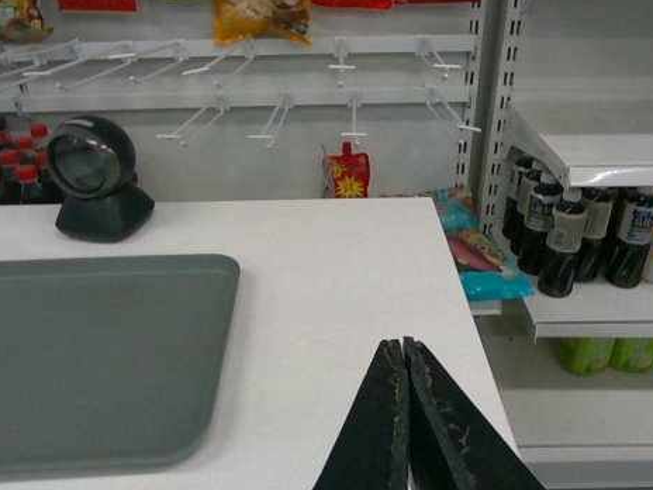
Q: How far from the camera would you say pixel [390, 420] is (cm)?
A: approximately 7.8 cm
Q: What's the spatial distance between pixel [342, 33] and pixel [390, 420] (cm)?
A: approximately 105.3 cm
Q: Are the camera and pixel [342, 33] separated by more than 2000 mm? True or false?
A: false
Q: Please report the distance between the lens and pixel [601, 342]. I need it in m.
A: approximately 1.159 m
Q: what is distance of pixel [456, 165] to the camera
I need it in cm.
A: approximately 119.3 cm
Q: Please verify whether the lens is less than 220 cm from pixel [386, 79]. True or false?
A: true
